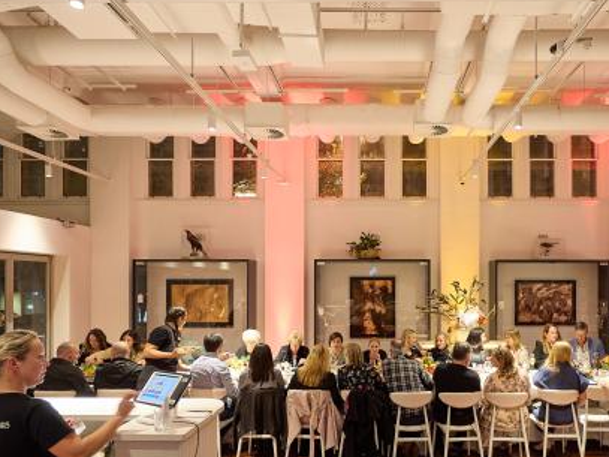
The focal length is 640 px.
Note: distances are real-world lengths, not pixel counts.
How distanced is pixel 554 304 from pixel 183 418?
27.2 feet

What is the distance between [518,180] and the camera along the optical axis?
411 inches

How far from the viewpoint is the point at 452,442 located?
21.0ft

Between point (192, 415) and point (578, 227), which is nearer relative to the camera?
point (192, 415)

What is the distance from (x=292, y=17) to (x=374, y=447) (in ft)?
12.6

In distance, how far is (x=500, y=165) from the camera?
10.5 metres

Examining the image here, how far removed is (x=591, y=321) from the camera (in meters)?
10.0

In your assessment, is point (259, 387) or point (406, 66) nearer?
point (259, 387)

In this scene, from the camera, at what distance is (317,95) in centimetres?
1006

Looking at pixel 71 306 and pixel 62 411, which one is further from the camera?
pixel 71 306

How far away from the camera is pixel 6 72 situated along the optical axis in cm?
647

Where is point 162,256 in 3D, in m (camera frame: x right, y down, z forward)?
(-2.33, 0.49, 11.09)

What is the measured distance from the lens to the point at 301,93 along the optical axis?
32.9 feet

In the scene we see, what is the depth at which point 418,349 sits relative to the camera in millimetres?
8066

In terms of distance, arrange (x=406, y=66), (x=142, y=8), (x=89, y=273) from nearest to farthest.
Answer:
1. (x=142, y=8)
2. (x=406, y=66)
3. (x=89, y=273)

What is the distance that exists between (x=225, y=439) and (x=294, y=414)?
110cm

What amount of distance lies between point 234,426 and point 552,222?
648cm

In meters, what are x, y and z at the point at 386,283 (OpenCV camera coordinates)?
(1.36, 0.91, 10.44)

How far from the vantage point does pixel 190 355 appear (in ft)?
28.8

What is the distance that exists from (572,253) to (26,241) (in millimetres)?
8280

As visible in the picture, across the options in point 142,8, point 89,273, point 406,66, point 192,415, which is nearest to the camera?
point 192,415

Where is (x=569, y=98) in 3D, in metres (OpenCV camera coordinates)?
(4.18, -2.05, 9.81)

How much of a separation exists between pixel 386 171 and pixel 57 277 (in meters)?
5.45
